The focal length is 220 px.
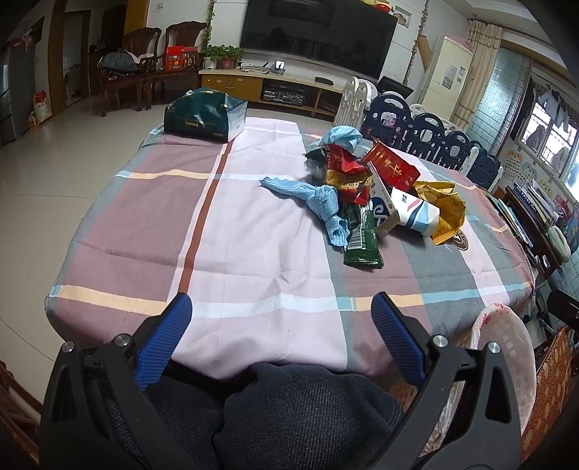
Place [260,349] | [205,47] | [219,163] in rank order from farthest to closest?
[205,47] → [219,163] → [260,349]

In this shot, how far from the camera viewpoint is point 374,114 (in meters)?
1.314

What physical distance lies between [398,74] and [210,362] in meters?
3.167

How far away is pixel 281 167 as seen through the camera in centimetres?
35.6

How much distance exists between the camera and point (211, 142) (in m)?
0.382

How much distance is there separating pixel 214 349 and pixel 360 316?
0.451 feet

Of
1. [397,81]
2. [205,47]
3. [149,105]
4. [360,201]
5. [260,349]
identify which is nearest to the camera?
[260,349]

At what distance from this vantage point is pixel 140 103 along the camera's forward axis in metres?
1.727

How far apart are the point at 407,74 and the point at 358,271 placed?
310.7 cm

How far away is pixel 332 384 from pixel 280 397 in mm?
31

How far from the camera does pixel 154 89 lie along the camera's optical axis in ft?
6.137

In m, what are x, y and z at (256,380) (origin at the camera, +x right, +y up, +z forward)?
(-0.015, -0.090, 0.113)

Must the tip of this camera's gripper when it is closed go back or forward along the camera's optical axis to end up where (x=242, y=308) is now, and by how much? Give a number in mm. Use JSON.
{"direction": "forward", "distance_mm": 52}

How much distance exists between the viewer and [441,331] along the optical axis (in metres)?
0.193

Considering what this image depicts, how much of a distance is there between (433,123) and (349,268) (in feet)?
5.824

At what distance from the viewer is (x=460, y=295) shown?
234 mm

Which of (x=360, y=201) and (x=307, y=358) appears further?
(x=360, y=201)

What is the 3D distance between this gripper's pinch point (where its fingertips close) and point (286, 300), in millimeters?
63

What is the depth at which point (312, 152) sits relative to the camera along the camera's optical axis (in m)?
0.316

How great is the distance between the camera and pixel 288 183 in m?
0.302

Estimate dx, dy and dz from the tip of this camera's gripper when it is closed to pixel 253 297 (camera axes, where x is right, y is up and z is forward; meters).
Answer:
(-0.024, -0.024, 0.062)

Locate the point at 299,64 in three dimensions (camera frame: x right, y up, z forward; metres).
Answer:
(0.218, 1.910, 2.001)

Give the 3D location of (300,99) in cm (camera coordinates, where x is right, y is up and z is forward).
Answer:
(20.5, 137.8, 200.0)

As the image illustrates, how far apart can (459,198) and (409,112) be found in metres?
1.409

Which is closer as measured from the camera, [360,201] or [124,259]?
[124,259]

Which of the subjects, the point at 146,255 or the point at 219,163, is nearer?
the point at 146,255

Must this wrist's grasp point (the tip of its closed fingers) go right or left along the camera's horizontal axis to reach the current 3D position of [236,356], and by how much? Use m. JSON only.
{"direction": "left", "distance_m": 0.032}
